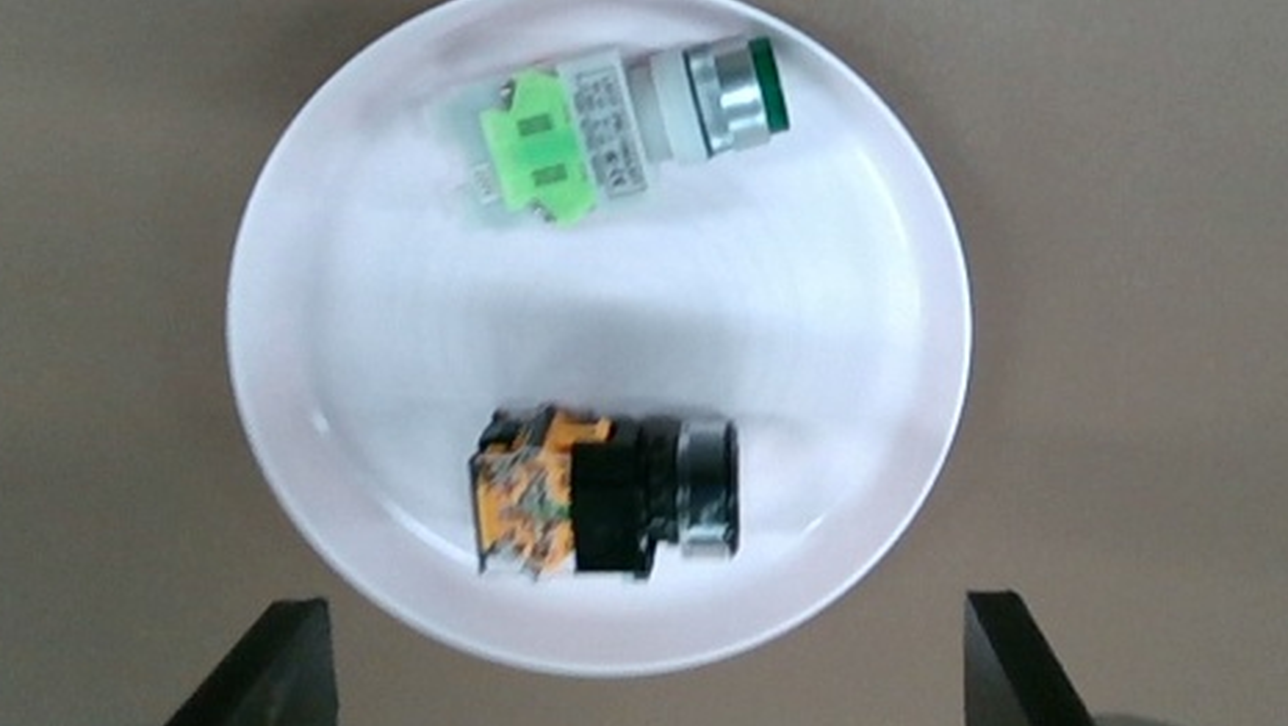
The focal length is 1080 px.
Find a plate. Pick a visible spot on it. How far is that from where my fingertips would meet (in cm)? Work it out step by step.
Where the fingertips would meet: pixel (647, 613), depth ≈ 16.4 cm
Plate: pixel (353, 344), depth ≈ 28.2 cm
Forward = object depth - fingertip depth = 28.2 - 16.4 = 11.8 cm
Right of the fingertips ≈ -8.5 cm
Down from the fingertips ≈ -2.8 cm
Straight-line distance = sqrt(forward^2 + right^2 + down^2) = sqrt(11.8^2 + (-8.5)^2 + (-2.8)^2) = 14.8 cm
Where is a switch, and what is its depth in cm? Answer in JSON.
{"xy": [594, 491], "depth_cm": 26.3}
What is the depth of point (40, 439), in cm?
28.7
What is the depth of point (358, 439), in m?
0.287
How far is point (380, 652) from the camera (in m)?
0.306
